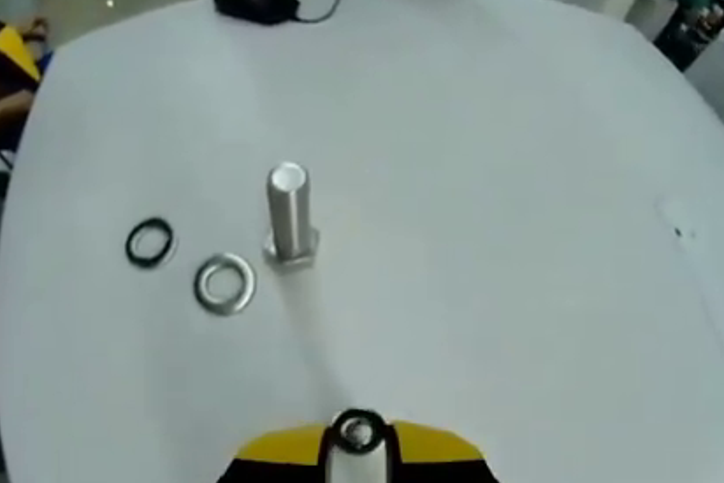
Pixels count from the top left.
Question: Tell me which of the black mouse at pixel column 259, row 0 and the small washer at pixel column 224, row 262 is more distant from the lens.
(1) the small washer (2) the black mouse
Answer: (2)

Question: From this photo, how wide is the small washer at pixel column 224, row 262?
(1) 36 millimetres (2) 19 millimetres
Answer: (1)

